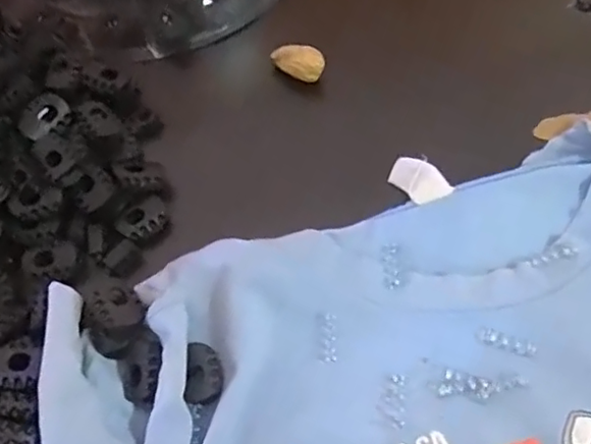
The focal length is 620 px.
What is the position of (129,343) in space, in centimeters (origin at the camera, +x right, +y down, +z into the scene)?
(-6.2, 4.5, 23.3)

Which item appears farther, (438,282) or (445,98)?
(445,98)

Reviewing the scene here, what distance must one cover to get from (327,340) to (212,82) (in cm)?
15.8

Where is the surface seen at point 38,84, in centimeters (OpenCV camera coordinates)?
(-11.0, -5.9, 26.7)

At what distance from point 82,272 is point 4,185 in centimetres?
4.5

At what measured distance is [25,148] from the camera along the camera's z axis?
252 mm

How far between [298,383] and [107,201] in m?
0.107

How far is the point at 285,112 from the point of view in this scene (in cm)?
35.1

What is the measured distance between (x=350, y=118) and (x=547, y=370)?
0.624ft

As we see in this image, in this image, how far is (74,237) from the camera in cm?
25.2

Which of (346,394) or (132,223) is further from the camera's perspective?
(132,223)

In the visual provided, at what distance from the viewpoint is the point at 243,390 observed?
0.727 feet

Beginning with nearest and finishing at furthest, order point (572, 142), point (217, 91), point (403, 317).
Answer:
point (403, 317), point (572, 142), point (217, 91)

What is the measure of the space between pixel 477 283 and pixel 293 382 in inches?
3.23

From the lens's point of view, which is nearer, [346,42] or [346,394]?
[346,394]

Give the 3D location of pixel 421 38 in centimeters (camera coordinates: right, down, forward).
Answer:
(7.7, -11.2, 38.2)

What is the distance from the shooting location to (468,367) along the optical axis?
230mm

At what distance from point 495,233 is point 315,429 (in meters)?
0.107

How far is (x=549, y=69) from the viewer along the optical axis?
15.33 inches

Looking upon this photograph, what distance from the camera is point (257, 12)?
0.329 meters

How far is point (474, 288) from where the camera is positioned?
9.62 inches

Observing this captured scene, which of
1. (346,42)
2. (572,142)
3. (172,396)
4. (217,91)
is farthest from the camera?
(346,42)

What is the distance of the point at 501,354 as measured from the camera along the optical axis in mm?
232
